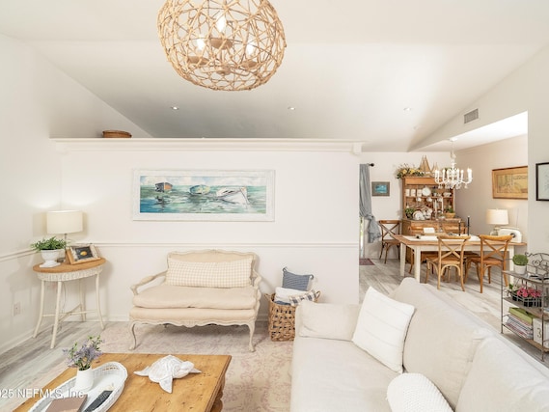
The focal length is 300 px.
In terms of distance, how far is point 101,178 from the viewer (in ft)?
11.6

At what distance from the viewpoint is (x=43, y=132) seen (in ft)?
10.9

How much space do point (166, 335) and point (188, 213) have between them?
130cm

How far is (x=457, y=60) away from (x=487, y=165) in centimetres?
312

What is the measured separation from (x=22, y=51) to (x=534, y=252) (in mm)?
5387

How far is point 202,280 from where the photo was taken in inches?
123

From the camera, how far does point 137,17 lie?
8.62ft

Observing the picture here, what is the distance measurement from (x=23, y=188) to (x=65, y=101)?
3.76 ft

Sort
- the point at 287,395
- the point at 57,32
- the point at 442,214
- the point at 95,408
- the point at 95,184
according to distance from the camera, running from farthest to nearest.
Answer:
the point at 442,214
the point at 95,184
the point at 57,32
the point at 287,395
the point at 95,408

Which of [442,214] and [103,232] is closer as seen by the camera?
[103,232]

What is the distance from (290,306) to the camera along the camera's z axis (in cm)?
287

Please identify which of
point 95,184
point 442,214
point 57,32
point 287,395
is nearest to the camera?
point 287,395

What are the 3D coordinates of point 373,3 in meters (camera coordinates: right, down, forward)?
(0.78, -1.59, 2.31)

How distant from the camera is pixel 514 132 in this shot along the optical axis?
4270 mm

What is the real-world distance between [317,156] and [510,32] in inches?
80.9

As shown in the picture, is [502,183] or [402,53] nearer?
[402,53]

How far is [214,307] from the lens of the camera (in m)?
2.73

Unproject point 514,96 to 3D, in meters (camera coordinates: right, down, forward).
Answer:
(2.70, -1.24, 3.24)

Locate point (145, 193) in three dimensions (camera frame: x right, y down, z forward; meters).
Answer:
(-1.49, -0.15, 3.51)

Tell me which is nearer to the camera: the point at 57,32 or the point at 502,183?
the point at 57,32

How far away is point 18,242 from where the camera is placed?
3017 mm

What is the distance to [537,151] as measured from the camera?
2.79 metres

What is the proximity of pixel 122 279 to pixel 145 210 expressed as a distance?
84 cm
